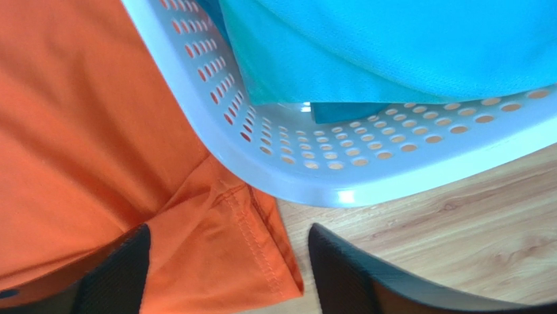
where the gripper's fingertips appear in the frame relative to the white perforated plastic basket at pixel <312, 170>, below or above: Below
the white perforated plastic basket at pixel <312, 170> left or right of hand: Right
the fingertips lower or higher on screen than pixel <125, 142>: Lower
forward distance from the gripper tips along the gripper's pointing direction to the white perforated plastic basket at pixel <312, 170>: 2.4 cm
